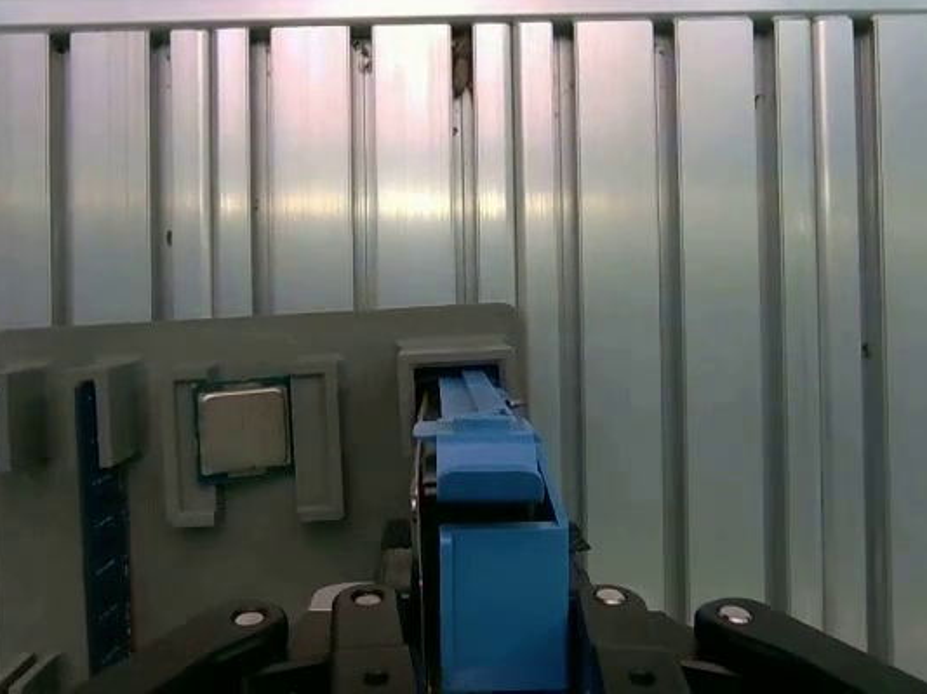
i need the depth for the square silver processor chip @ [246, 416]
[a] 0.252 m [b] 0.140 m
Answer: [a]
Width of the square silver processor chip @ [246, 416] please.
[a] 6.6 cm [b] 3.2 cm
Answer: [b]
